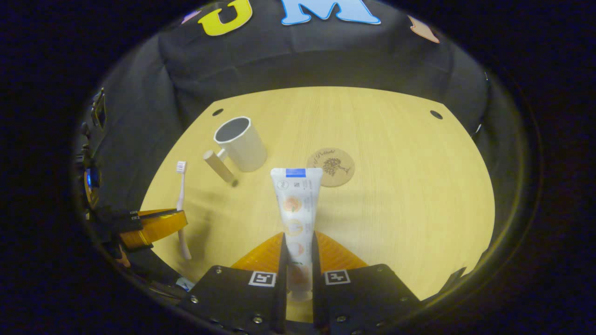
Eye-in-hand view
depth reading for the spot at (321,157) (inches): 11
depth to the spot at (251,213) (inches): 9
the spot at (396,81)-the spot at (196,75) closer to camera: spot at (396,81)
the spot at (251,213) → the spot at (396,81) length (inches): 26
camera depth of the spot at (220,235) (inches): 8
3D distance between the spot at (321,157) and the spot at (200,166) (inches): 12
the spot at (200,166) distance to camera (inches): 13
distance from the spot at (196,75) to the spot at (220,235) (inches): 36
